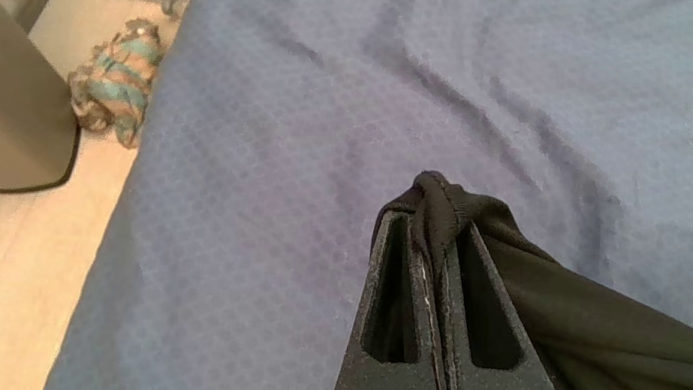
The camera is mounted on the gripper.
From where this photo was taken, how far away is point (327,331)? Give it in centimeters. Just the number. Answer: 20.9
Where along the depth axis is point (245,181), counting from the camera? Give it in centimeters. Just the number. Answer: 22.7
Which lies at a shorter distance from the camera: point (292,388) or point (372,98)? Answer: point (292,388)
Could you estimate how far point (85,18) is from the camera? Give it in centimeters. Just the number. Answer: 98.4
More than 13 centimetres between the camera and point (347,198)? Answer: Yes
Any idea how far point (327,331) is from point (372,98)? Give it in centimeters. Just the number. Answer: 11.4
